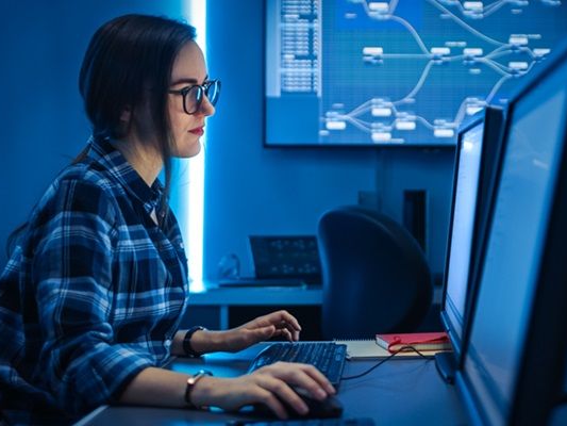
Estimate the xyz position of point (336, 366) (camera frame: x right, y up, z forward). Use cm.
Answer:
(9, -26, 114)

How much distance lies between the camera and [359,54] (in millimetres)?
3165

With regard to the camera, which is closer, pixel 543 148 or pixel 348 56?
pixel 543 148

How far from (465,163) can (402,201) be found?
201 centimetres

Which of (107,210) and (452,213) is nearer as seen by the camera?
(107,210)

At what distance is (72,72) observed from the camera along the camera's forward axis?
125 inches

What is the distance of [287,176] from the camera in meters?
3.23

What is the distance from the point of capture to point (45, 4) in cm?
318

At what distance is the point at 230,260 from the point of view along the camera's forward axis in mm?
3192

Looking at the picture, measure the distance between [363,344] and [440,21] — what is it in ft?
7.05

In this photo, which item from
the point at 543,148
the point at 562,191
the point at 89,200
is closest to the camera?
the point at 562,191

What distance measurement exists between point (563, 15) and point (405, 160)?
987mm

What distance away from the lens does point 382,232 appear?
6.70 ft

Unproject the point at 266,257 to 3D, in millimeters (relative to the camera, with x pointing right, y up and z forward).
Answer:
(-73, -189, 2937)

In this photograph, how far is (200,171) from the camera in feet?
10.6

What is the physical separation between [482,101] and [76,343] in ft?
8.66

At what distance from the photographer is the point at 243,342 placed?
1349 millimetres

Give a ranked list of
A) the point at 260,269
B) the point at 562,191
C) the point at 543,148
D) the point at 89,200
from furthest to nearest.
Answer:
the point at 260,269
the point at 89,200
the point at 543,148
the point at 562,191

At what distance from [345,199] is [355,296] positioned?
112 cm

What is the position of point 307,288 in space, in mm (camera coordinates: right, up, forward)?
(97, -296, 2702)

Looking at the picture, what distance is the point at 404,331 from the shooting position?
6.74 feet

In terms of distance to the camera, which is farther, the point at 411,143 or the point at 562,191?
the point at 411,143

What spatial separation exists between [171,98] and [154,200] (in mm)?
194
